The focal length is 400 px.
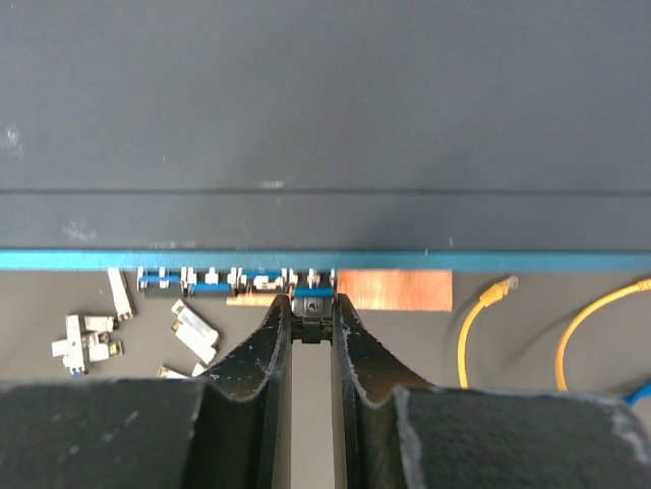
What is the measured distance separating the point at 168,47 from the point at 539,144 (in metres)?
0.103

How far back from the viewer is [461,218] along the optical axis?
0.105m

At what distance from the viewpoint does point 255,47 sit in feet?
0.350

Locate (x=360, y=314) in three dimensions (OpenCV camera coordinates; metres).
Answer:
(0.035, 0.066, 0.396)

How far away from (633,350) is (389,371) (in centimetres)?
42.6

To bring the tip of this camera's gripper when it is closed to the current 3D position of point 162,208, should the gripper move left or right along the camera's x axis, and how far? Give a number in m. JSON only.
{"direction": "left", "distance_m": 0.039}

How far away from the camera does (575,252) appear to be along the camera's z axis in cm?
10.5

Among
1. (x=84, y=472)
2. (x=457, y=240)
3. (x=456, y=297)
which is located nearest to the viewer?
(x=84, y=472)

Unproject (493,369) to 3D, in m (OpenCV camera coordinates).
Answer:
(0.165, 0.119, 0.388)

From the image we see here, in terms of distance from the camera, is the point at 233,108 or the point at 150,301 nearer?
the point at 233,108

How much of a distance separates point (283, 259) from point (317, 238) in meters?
0.011

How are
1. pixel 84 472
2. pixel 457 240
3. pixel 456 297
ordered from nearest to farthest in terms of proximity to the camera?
pixel 84 472
pixel 457 240
pixel 456 297

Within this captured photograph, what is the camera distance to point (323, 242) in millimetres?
104

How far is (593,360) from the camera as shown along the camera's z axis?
0.385m

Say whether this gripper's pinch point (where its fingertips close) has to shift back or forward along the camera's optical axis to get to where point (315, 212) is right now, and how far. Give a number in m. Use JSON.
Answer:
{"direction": "back", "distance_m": 0.044}

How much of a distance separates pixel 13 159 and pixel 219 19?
0.218 ft

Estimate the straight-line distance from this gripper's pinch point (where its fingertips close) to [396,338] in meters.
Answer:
0.265

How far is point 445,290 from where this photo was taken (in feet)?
1.275

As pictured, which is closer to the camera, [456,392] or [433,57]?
[456,392]

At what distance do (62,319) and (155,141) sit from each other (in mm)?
390

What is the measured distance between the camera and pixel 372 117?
10.6 cm

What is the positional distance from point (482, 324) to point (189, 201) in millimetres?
357

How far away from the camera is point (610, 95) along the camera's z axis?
0.107m

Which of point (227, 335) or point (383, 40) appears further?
point (227, 335)

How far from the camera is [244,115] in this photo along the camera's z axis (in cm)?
10.6

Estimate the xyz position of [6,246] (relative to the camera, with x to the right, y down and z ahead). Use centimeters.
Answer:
(-8.5, 0.0, 10.4)

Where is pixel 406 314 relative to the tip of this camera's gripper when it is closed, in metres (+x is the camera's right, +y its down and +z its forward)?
(0.084, 0.046, 0.246)
